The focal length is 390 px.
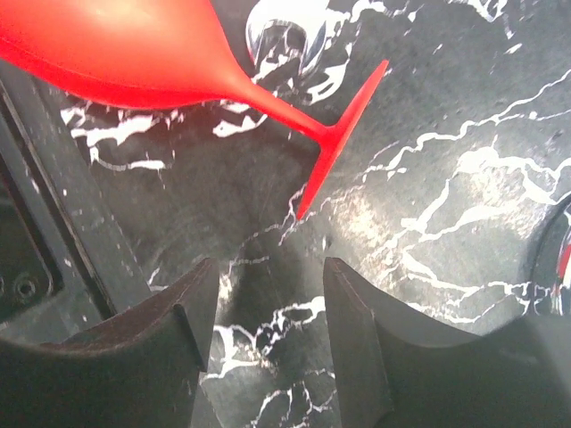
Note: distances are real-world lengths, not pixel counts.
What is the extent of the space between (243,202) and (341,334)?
10.7 centimetres

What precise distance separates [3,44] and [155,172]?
84 mm

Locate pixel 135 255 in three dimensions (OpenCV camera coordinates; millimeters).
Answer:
(-80, 22, 204)

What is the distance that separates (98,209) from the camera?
0.21 meters

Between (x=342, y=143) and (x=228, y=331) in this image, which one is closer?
(x=342, y=143)

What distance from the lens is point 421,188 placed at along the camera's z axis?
0.671 ft

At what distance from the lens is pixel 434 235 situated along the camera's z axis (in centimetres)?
20.3

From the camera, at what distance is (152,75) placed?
156 millimetres

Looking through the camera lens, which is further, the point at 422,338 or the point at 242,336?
the point at 242,336

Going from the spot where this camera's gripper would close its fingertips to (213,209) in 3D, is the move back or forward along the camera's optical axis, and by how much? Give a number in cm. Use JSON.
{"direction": "forward", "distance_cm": 5.6}

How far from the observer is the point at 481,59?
20.9 centimetres

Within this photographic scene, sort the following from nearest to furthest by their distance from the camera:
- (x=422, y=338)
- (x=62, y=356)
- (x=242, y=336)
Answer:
(x=62, y=356) → (x=422, y=338) → (x=242, y=336)

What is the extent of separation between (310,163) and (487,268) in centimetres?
10.7

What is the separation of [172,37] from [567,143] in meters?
0.20

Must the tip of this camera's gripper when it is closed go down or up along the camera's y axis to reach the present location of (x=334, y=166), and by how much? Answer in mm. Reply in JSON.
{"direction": "up", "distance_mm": 44}

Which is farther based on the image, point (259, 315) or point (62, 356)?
point (259, 315)

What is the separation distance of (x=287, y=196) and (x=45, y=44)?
0.12m

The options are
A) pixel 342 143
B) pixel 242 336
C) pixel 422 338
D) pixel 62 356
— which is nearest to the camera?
pixel 62 356

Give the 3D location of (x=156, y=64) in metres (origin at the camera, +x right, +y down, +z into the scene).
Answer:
(-0.052, -0.060, 0.155)

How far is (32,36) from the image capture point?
148 mm

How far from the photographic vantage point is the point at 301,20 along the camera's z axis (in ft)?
0.68

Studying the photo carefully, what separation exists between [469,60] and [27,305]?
270 mm

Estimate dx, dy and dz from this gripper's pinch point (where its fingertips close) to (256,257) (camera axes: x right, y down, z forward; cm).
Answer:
(-0.4, 0.4, 5.5)

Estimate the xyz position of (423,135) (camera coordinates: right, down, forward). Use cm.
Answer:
(7.3, -4.1, 20.6)

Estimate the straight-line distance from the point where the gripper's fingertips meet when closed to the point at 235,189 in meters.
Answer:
0.07

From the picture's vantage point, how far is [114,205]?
0.21 m

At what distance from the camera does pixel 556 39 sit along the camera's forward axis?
0.21m
